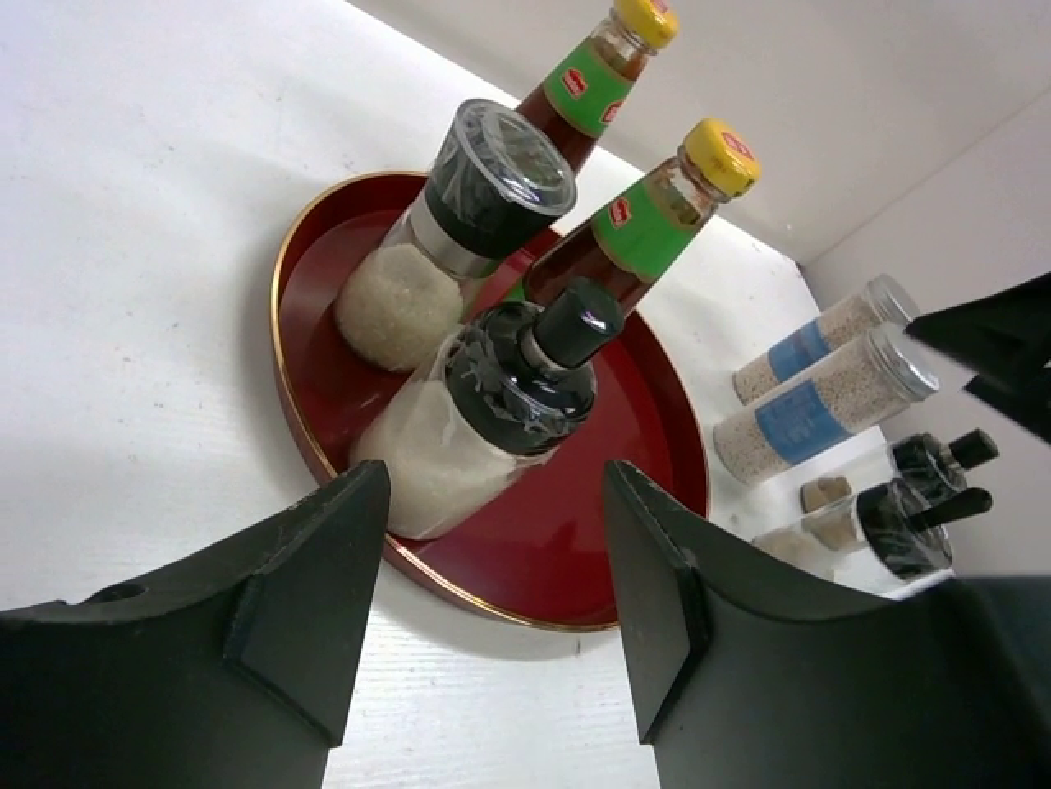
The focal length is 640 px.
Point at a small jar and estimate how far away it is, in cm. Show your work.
Position in the image: (866, 382)
Edge pixels: (803, 370), (841, 441)
Size in the image = sqrt((841 - 803)^2 + (441 - 370)^2) = 81 px
Physical size ≈ 5.7 cm
Depth = focal length * physical size / size in the image = 640 * 5.7 / 81 = 45.0 cm
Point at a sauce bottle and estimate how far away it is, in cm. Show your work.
Position in the image: (633, 239)
Edge pixels: (611, 201), (667, 267)
Size in the image = sqrt((667 - 611)^2 + (267 - 201)^2) = 87 px
Physical size ≈ 3.7 cm
Depth = focal length * physical size / size in the image = 640 * 3.7 / 87 = 27.2 cm
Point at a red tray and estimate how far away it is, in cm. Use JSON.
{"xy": [523, 562], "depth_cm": 32.9}
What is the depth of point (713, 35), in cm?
62.2
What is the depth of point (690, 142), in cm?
24.8
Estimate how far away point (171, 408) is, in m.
0.265
